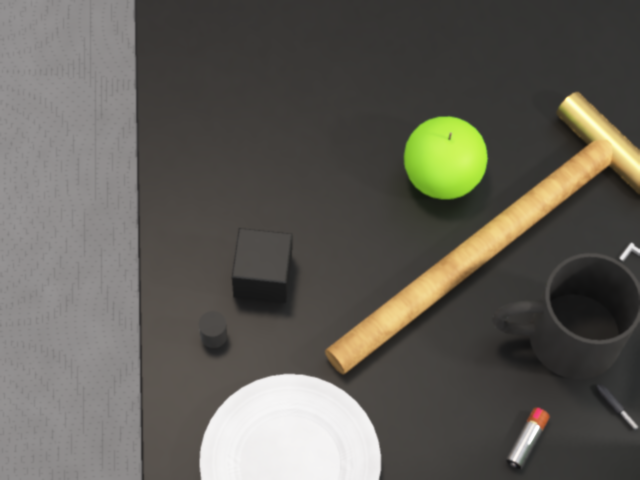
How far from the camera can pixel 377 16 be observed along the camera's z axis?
4.315 ft

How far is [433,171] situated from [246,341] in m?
0.210

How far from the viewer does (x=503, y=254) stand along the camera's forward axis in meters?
1.215

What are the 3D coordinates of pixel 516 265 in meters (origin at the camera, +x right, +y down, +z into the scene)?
(0.167, 0.022, 1.211)

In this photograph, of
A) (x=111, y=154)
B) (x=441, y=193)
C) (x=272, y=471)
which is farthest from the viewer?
(x=111, y=154)

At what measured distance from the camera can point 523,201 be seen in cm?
121.0

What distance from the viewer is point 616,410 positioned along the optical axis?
1152 mm

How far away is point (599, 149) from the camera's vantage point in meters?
1.232

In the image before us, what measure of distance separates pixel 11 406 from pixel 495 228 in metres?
0.915

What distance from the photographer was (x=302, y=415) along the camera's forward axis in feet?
3.756

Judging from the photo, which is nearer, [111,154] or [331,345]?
[331,345]

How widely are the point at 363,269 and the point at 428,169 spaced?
10.1 cm

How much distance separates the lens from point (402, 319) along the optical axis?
116.5cm

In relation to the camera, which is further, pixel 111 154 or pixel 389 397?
pixel 111 154

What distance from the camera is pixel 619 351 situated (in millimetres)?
1140

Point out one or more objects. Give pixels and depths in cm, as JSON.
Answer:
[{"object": "plug", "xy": [615, 404], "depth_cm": 115.2}, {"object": "hammer", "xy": [498, 230], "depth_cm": 119.6}]

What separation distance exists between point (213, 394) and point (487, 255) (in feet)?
0.839

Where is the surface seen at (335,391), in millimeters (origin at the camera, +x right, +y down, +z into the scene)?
(12, 122, 1143)
